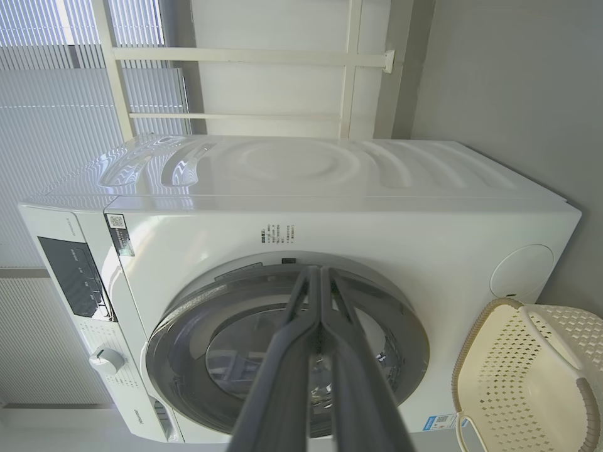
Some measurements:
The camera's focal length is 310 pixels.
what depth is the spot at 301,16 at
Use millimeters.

1016 mm

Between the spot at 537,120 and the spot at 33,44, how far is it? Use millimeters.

1536 mm

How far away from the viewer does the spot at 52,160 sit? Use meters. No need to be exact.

1.24 m

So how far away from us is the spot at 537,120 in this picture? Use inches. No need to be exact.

21 in

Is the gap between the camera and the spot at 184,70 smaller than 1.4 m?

yes

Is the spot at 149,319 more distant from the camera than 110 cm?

no

